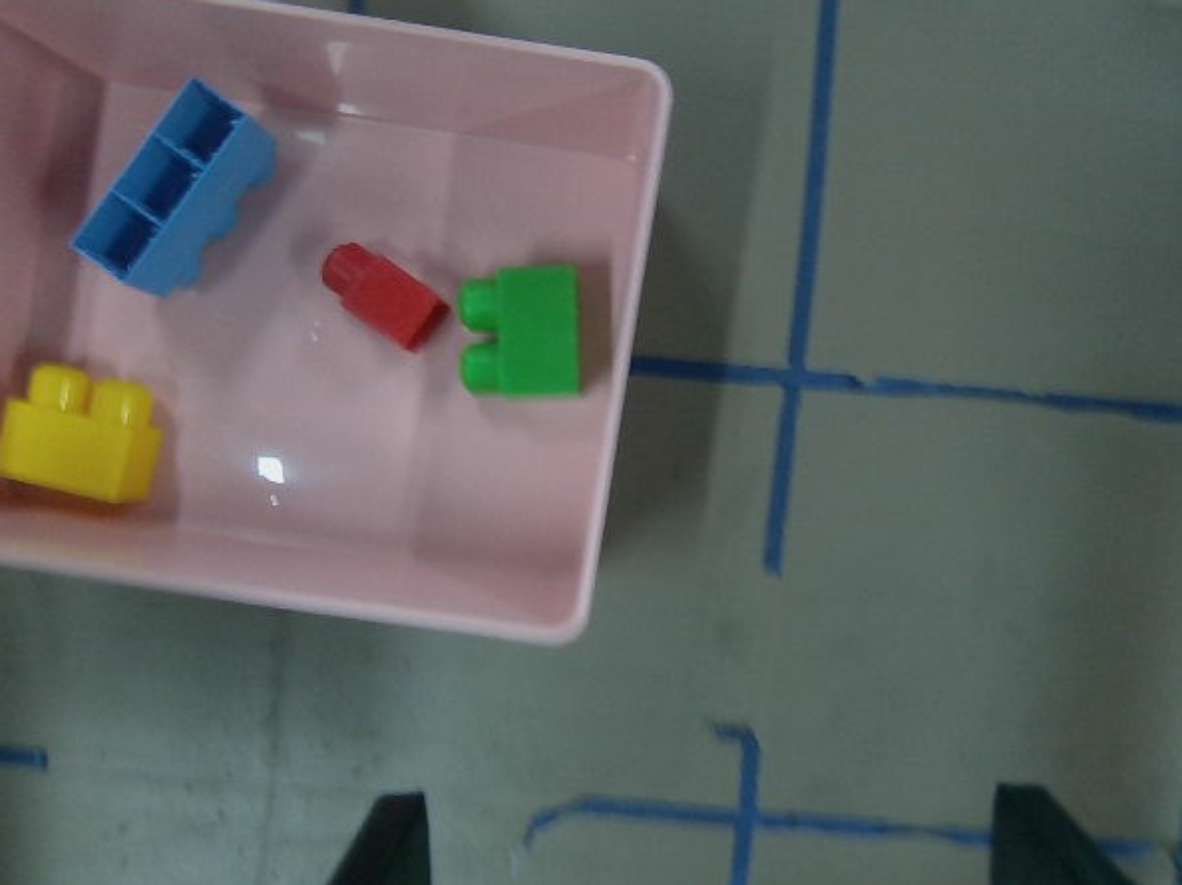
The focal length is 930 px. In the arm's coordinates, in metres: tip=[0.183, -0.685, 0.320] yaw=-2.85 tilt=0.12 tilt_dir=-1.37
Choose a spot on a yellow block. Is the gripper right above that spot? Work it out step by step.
Yellow block: at (68, 438)
Going straight down, the gripper lands at: (656, 594)
Offset right in the image ≈ -0.276 m
Offset up in the image ≈ 0.083 m
Image right, in the arm's axes = (cos(yaw), sin(yaw)) = (cos(-2.85), sin(-2.85)) = (-0.958, -0.287)
Image up, in the arm's axes = (-sin(yaw), cos(yaw)) = (0.287, -0.958)
Move = offset right * image right + offset up * image up = -0.276 * (-0.958, -0.287) + 0.083 * (0.287, -0.958) = (0.288, 0.000) m
New position = tip + move = (0.183, -0.685) + (0.288, 0.000) = (0.471, -0.685) m
Length of the move = sqrt(0.288^2 + 0.000^2) = 0.288 m
Lined up (within 0.02 m)? 0.288 >= 0.02, so no
